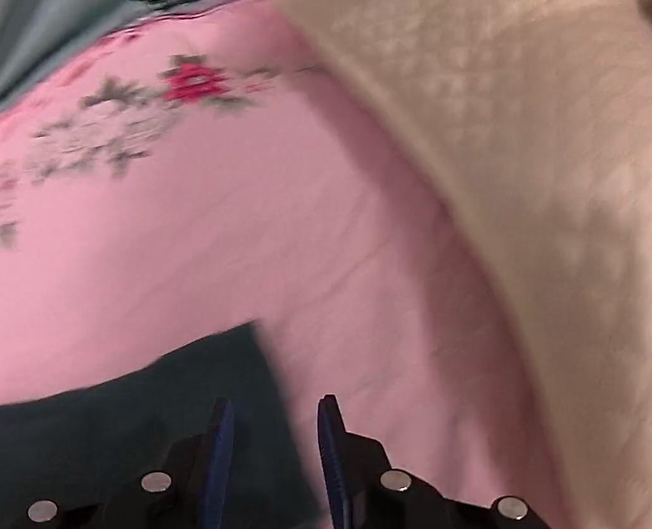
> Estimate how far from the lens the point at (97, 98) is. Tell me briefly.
Along the camera's viewing axis, the point at (97, 98) is 41.8 cm out.
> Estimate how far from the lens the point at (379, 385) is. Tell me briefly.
Along the camera's viewing axis, the point at (379, 385) is 19.6 cm out.
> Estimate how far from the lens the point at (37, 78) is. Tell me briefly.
Along the camera's viewing axis, the point at (37, 78) is 44.2 cm out.
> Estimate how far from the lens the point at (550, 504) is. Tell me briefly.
Along the camera's viewing axis, the point at (550, 504) is 14.2 cm out.
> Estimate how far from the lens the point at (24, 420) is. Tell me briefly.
Along the camera's viewing axis, the point at (24, 420) is 20.7 cm out.
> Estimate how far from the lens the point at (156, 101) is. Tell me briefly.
Along the camera's viewing axis, the point at (156, 101) is 38.3 cm out.
